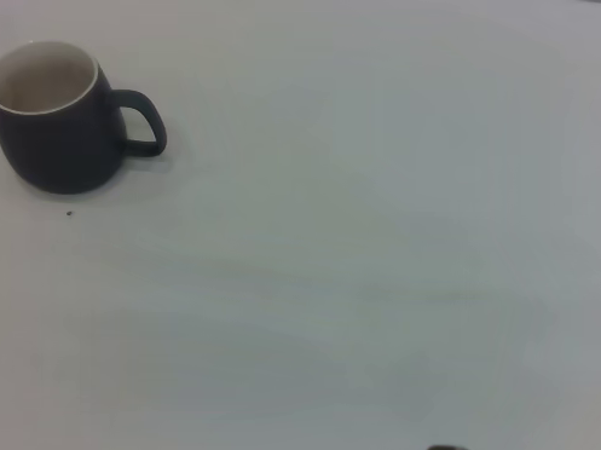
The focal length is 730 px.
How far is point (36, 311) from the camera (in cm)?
53.2
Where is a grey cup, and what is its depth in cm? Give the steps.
Pixel: (55, 120)
Endpoints: (2, 147), (111, 88)
Apparent size = √((111 - 2)² + (147 - 88)²) = 124 px
Actual size ≈ 9.3 cm
Distance from the camera = focal length · actual size / apparent size = 730 · 9.3 / 124 = 54.8 cm
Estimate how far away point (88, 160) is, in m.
0.56
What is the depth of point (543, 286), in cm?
55.0
